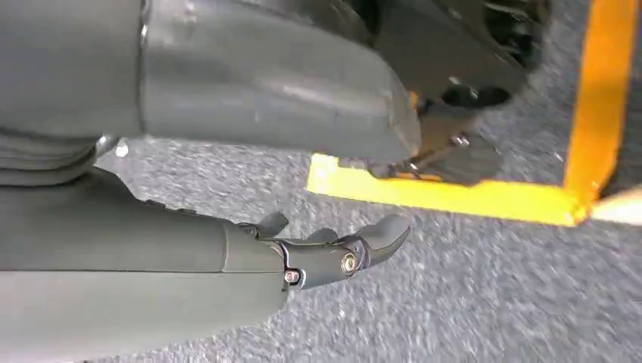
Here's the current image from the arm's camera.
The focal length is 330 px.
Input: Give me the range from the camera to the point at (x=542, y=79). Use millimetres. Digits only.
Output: 587
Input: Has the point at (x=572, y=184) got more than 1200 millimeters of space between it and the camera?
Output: no
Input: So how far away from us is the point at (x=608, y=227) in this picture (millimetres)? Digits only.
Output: 516
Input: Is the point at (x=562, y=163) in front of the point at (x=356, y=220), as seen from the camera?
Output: yes
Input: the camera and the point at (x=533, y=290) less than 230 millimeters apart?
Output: no
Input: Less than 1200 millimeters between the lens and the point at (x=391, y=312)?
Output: yes
